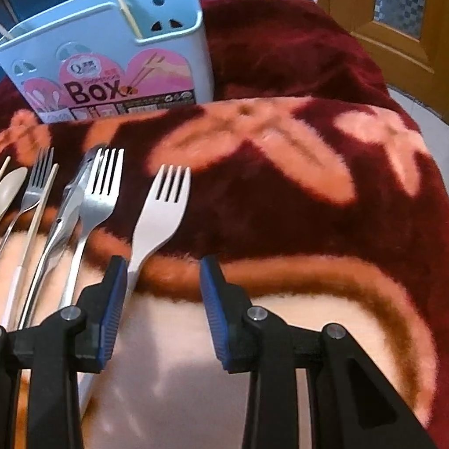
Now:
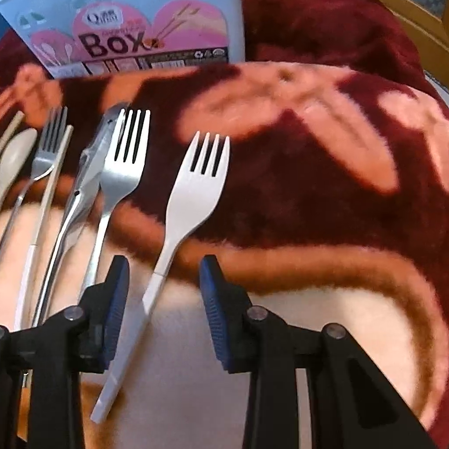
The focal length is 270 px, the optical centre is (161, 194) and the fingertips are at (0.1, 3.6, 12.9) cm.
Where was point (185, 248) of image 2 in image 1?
[150, 264]
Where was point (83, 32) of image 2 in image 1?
[68, 81]
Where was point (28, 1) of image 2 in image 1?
[21, 51]
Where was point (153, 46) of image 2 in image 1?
[128, 92]
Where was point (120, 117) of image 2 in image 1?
[97, 156]
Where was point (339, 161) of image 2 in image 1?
[294, 180]
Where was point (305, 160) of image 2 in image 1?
[261, 182]
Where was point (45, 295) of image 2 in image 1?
[27, 310]
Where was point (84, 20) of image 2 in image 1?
[68, 70]
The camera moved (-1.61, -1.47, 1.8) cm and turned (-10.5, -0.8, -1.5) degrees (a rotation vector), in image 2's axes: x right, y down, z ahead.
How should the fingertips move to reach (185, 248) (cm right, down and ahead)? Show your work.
Same point in image 1: (150, 264)
Lens distortion: small
Without the rotation = (150, 264) rotated by (10.5, 0.8, 1.5) degrees = (153, 213)
Parallax in y = 213 - 248 = -35 px
Pixels from centre = 213 - 194 = 19 px
Depth = (focal length * move down - pixels from centre * move ahead) / parallax = (270 * (-1.47) - 19 * 1.8) / (-35) = (-396.9 - 34.2) / (-35) = -431.1 / (-35) = 12.3 cm
Right of the camera = (x - centre x) * depth / focal length = (185 - 161) * 12.3 / 270 = 1.1 cm
Down from the camera = (y - centre y) * depth / focal length = (248 - 194) * 12.3 / 270 = 2.5 cm
Offset = (right, down, depth) - fingertips = (1.1, 2.5, 12.3) - (0.1, 3.6, 12.9) = (1.0, -1.1, -0.6) cm
Is that point where the fingertips would close? maybe
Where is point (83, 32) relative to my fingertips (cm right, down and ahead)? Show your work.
Same point in image 1: (68, 81)
Lens distortion: too large to triangulate
Depth ≈ 16.9 cm
Right of the camera ≈ -5.8 cm
Down from the camera ≈ -12.1 cm
Offset = (right, down, depth) - fingertips = (-5.8, -12.1, 16.9) - (0.1, 3.6, 12.9) = (-5.9, -15.7, 4.0) cm
Is that point where the fingertips would close? no
